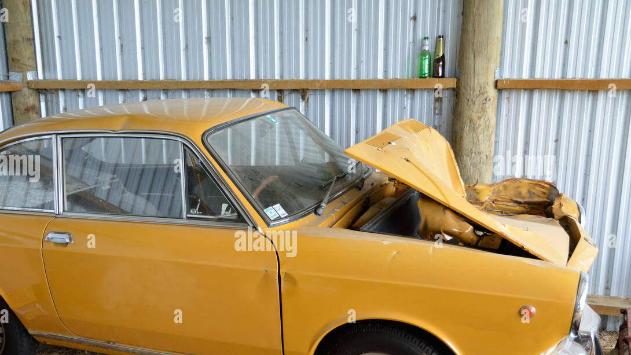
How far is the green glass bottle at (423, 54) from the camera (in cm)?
527.3
